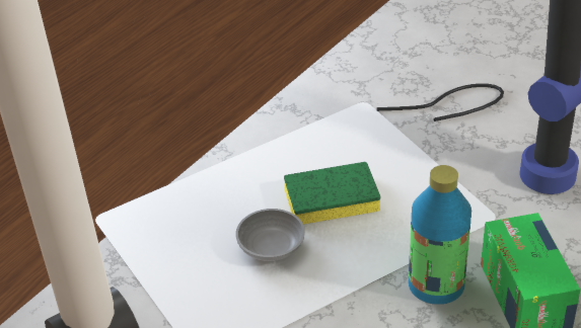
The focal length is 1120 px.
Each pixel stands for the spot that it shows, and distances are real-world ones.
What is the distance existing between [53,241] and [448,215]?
449 millimetres

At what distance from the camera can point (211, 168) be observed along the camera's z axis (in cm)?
146.4

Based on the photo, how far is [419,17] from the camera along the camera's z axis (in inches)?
67.31

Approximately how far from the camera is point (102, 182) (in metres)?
2.56

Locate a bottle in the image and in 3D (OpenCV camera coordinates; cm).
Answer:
(439,239), at (16.0, 8.1, 120.4)

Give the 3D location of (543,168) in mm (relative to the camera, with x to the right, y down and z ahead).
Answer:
(314, 6, 1387)

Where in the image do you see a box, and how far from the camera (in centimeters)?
(529, 277), 120.1 centimeters

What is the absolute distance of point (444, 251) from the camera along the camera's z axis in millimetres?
1215

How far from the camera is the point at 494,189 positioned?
1413 millimetres

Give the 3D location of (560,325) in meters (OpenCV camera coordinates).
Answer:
(0.294, 0.177, 1.220)

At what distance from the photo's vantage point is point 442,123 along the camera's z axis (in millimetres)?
1517

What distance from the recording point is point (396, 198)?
1406mm

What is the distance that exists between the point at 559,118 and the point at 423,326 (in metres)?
0.30

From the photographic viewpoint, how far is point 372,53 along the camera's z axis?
164.5 centimetres
